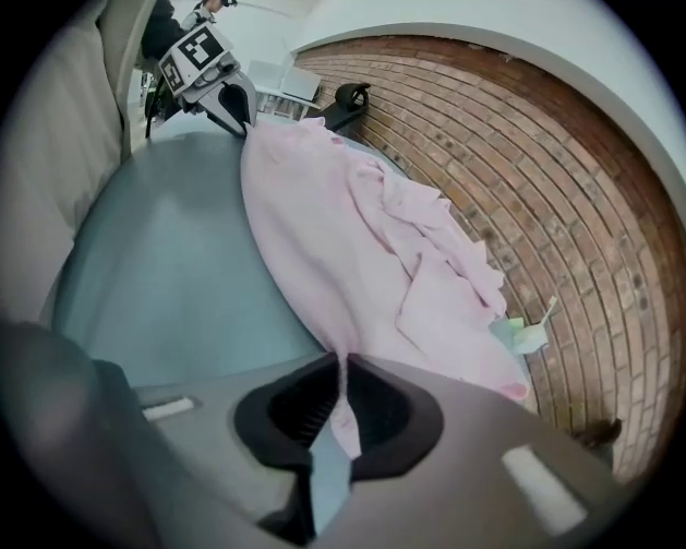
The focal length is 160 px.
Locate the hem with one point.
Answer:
(364, 246)

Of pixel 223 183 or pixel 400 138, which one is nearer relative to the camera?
pixel 223 183

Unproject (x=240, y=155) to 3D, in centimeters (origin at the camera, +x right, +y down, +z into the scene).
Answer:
(-14.9, -17.2, 18.5)

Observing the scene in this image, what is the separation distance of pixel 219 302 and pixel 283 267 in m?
0.054

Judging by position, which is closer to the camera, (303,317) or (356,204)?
(303,317)

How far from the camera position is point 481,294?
26.7 cm

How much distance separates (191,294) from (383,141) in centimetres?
93.9

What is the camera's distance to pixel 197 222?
0.117m

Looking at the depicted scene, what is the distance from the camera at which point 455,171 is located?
0.459m

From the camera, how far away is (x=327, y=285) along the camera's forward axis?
12.8 cm

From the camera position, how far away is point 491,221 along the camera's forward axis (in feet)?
1.321

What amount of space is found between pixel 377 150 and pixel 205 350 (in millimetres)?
961

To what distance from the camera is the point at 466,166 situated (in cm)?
42.5

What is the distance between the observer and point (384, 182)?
0.314 m

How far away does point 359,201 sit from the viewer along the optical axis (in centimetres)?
21.6

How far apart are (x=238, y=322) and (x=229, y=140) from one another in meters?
0.294

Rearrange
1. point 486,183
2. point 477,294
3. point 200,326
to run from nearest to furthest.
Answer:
point 200,326 < point 477,294 < point 486,183

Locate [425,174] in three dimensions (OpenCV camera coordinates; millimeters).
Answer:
(327, -396, 550)
